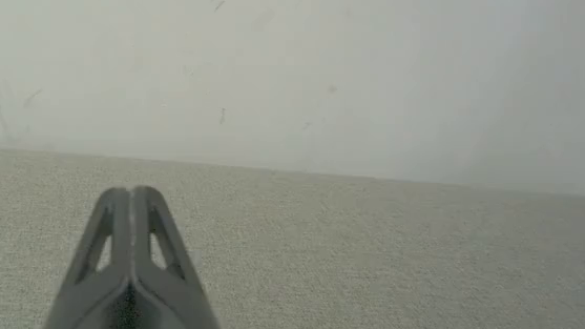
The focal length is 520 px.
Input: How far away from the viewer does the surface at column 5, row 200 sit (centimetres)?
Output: about 33.7 centimetres
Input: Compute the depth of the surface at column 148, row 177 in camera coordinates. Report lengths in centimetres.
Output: about 41.2 centimetres
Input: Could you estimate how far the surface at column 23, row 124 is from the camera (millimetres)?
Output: about 565 millimetres
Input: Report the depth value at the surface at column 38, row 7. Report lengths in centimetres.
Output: about 50.1 centimetres
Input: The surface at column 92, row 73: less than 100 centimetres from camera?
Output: yes
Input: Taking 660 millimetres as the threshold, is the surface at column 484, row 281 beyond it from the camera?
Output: no
